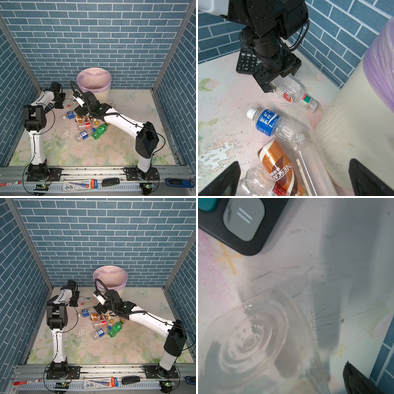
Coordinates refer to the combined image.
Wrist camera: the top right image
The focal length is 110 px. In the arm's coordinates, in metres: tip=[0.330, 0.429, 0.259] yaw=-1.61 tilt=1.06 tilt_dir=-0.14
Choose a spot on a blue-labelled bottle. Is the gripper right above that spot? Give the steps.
Blue-labelled bottle: pixel (268, 123)
Going straight down, the gripper lands at: (277, 175)
Offset right in the picture ≈ -0.033 m
Offset up in the picture ≈ 0.111 m
Picture right, in the arm's axes = (cos(yaw), sin(yaw)) = (cos(-1.61), sin(-1.61)) = (-0.039, -0.999)
Picture up, in the arm's axes = (-sin(yaw), cos(yaw)) = (0.999, -0.039)
Move = offset right · picture right + offset up · picture up = -0.033 · (-0.039, -0.999) + 0.111 · (0.999, -0.039) = (0.112, 0.029) m
Goal = tip + move = (0.330, 0.429) + (0.112, 0.029) = (0.442, 0.458) m
Distance to move = √(0.112² + 0.029²) = 0.116 m
Lined up (within 0.02 m)? 0.116 ≥ 0.02, so no
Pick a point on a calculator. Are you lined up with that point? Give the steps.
Calculator: pixel (247, 63)
Going straight down, the gripper lands at: (277, 175)
Offset right in the picture ≈ -0.145 m
Offset up in the picture ≈ 0.358 m
Picture right, in the arm's axes = (cos(yaw), sin(yaw)) = (cos(-1.61), sin(-1.61)) = (-0.039, -0.999)
Picture up, in the arm's axes = (-sin(yaw), cos(yaw)) = (0.999, -0.039)
Move = offset right · picture right + offset up · picture up = -0.145 · (-0.039, -0.999) + 0.358 · (0.999, -0.039) = (0.363, 0.131) m
Goal = tip + move = (0.330, 0.429) + (0.363, 0.131) = (0.693, 0.560) m
Distance to move = √(0.363² + 0.131²) = 0.386 m
Lined up (within 0.02 m)? 0.386 ≥ 0.02, so no
